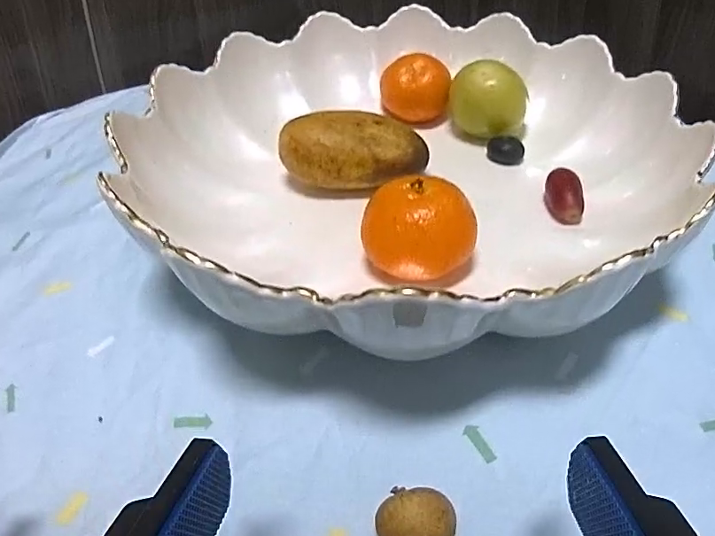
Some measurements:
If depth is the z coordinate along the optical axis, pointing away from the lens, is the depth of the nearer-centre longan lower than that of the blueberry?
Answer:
yes
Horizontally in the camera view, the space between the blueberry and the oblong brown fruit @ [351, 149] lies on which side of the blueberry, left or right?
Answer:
left
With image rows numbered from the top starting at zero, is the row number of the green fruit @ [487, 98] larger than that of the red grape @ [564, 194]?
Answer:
no
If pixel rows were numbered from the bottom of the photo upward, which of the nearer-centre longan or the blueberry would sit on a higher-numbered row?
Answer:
the blueberry
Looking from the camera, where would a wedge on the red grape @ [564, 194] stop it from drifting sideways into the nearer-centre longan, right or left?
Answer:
left
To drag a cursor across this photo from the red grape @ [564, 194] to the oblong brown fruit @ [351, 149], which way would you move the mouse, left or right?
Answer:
left
